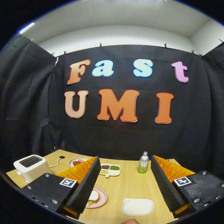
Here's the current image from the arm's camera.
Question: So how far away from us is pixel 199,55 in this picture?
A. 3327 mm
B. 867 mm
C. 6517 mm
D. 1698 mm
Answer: B

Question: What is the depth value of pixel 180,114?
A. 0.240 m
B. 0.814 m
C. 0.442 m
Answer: B

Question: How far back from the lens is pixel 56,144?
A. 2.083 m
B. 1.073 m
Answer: B

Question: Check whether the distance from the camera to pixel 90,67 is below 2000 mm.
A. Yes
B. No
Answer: A

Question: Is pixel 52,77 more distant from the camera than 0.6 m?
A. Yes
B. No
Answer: A

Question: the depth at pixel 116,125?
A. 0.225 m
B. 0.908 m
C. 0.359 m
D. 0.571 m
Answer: B

